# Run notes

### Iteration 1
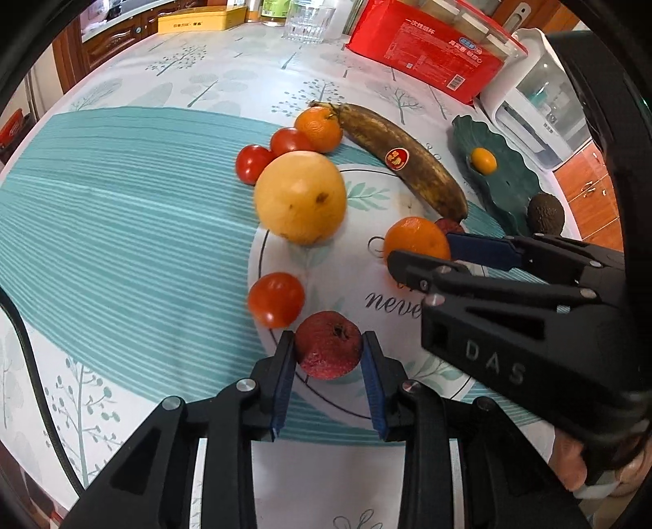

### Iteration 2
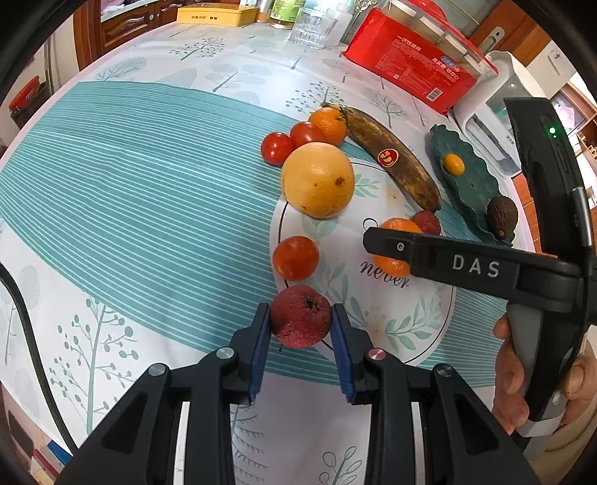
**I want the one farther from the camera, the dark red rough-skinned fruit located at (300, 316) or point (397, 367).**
the dark red rough-skinned fruit located at (300, 316)

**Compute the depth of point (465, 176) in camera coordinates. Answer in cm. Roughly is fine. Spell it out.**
thirty centimetres

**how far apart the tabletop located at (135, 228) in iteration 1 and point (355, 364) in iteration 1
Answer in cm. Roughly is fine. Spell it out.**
sixteen centimetres

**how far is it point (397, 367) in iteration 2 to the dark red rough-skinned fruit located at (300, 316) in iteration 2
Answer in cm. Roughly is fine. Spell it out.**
five centimetres

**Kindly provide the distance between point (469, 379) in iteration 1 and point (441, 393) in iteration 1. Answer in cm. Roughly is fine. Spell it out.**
three centimetres

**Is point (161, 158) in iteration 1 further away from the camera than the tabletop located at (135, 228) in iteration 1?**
yep

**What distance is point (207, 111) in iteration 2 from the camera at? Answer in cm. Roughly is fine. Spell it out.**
nineteen centimetres

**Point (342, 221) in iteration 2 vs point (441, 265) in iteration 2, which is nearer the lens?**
point (441, 265) in iteration 2

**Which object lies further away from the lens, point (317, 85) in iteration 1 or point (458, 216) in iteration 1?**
point (317, 85) in iteration 1

